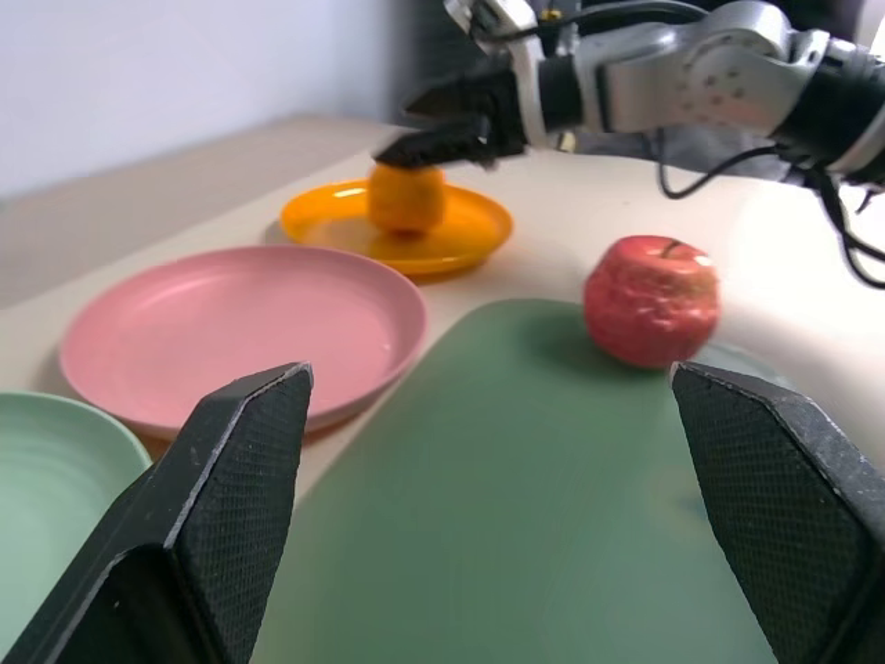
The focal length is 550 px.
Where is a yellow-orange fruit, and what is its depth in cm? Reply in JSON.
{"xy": [404, 198], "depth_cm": 42.6}
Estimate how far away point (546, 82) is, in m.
0.332
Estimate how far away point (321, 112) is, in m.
0.917
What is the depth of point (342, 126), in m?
0.828
